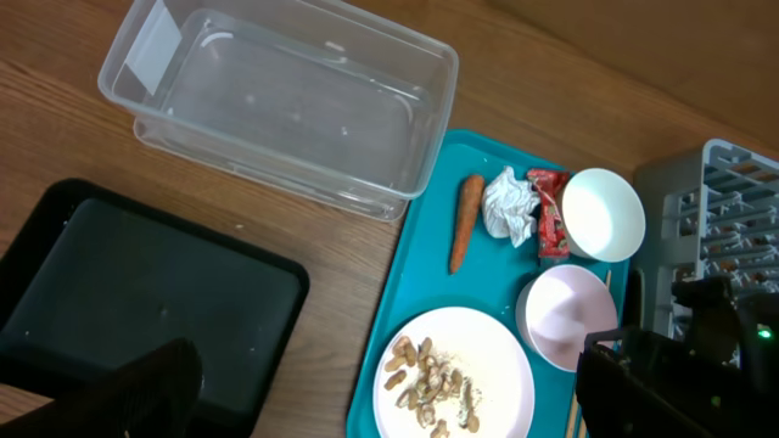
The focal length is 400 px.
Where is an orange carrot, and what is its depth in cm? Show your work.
Position in the image: (471, 189)
Edges: (452, 274), (475, 176)
Apparent size = √((475 - 452)² + (274 - 176)²) = 101 px
Actual size ≈ 12.3 cm
Distance from the camera = focal length · actual size / apparent size = 400 · 12.3 / 101 = 48.7 cm
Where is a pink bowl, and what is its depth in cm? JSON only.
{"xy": [566, 309], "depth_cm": 48.3}
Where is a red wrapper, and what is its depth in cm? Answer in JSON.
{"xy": [548, 180], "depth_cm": 51.5}
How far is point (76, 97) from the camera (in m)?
0.44
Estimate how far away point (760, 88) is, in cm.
55.3
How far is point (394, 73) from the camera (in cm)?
49.7
